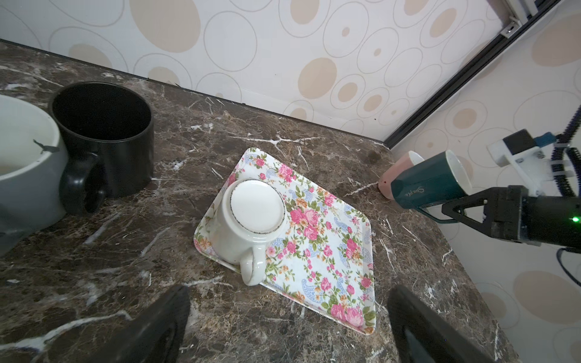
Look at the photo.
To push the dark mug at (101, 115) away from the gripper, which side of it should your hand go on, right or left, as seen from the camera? Right.
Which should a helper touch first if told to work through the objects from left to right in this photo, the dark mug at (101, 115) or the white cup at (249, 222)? The dark mug.
